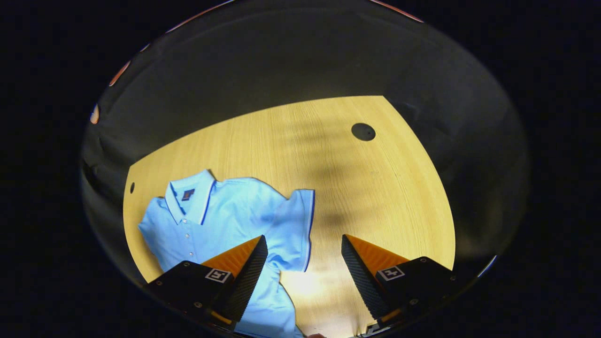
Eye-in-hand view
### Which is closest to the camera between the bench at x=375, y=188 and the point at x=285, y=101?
The bench at x=375, y=188

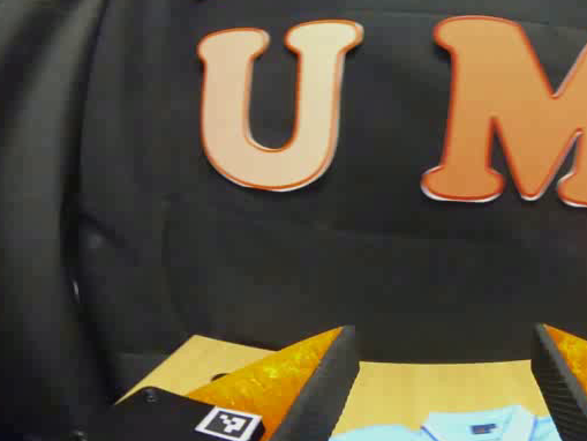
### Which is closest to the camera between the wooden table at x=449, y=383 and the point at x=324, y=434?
The point at x=324, y=434

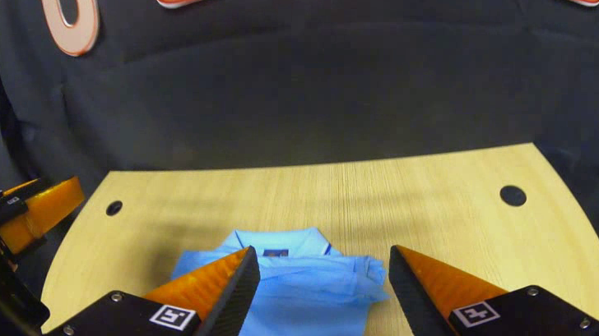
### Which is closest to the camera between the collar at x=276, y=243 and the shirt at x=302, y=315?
The shirt

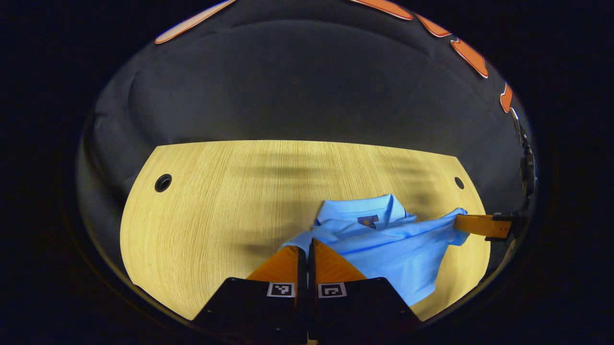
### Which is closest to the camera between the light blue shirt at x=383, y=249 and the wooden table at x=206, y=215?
The light blue shirt

